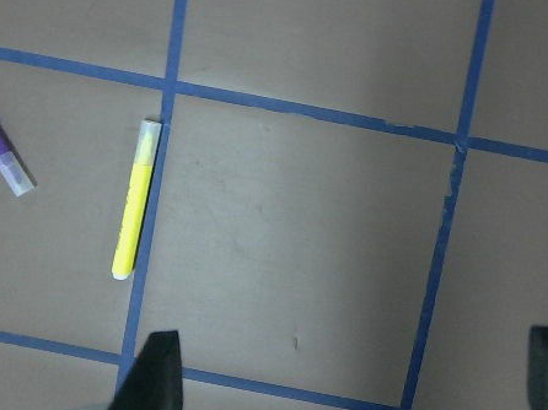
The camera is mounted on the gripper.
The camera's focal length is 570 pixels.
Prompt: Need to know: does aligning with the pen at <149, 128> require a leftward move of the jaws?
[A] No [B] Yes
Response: B

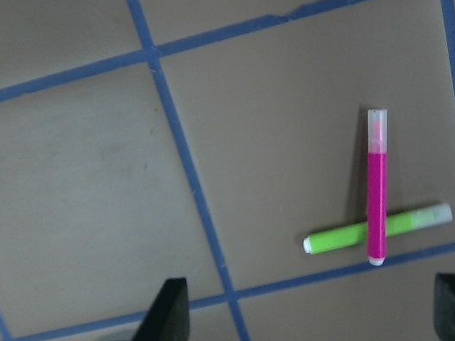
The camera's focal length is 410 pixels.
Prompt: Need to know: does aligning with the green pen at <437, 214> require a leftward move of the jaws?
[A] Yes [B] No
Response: B

